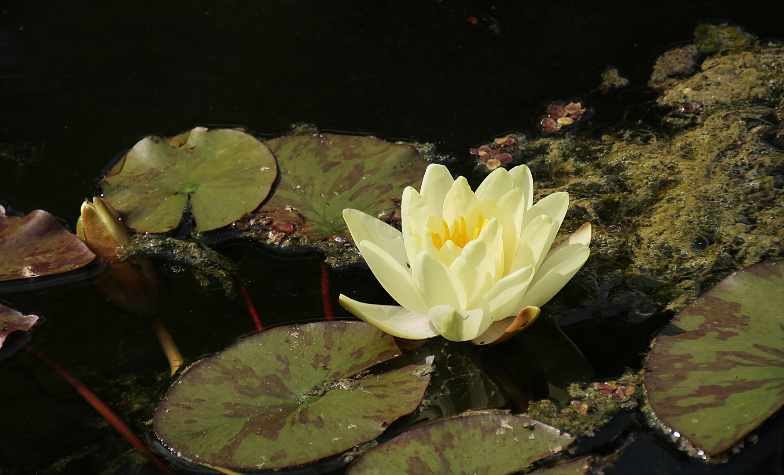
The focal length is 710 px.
- Estimate the true distance between the pale yellow petal @ (391, 319) and the white water lily flower @ (466, 255). In metres, please. Round it.
- 0.05 meters
- Estimate the true distance between pixel (458, 163) and the mottled lily pad @ (288, 396). In metres, please. Round it.
- 0.19 meters
- Estimate the true distance between pixel (233, 372) and pixel (480, 384). In metres, please. Round it.
- 0.11 meters
- what is distance of the mottled lily pad @ (288, 396) to the camera
In metres, please. Round it.
- 0.30 meters
- From this vantage point, how far off is the pale yellow petal @ (391, 319)? In metres, please. Round it.
- 0.31 meters
